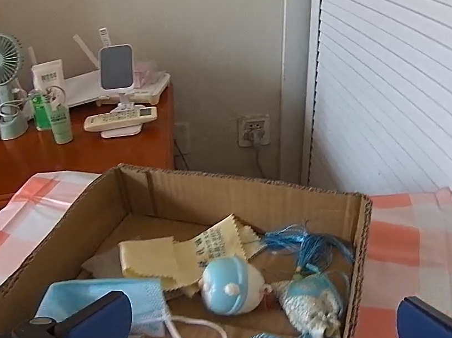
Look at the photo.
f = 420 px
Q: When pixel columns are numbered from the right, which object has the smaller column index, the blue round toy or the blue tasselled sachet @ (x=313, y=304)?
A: The blue tasselled sachet.
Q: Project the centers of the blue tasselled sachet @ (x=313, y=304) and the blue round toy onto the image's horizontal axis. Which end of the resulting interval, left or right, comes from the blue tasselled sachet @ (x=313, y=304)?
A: Right.
